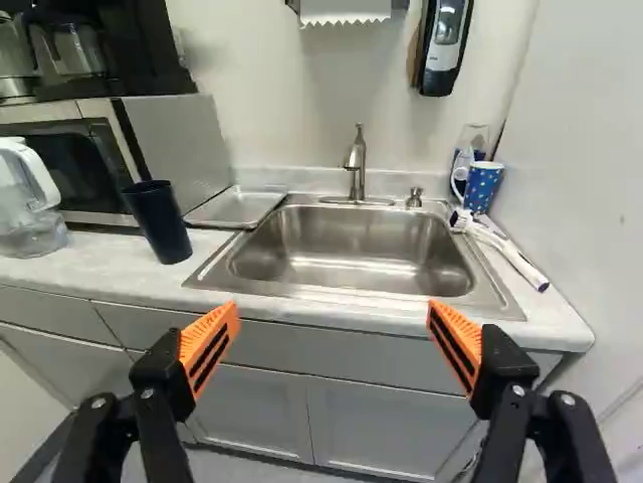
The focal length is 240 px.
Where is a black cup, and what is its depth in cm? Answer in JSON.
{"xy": [151, 200], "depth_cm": 45.4}
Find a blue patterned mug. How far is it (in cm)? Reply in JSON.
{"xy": [485, 173], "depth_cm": 66.8}
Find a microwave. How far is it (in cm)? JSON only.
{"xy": [98, 145], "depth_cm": 51.7}
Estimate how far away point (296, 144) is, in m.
0.877
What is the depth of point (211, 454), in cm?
91.5
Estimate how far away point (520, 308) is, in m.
0.414
